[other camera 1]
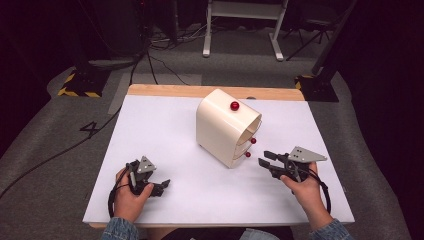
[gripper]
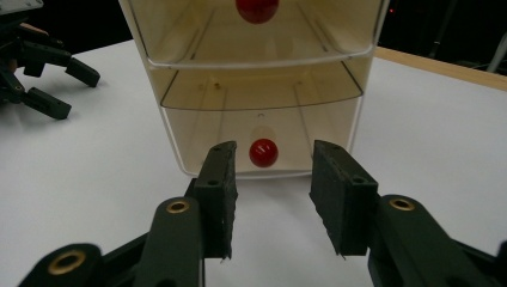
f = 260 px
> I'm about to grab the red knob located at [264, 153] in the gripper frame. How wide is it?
1.7 cm
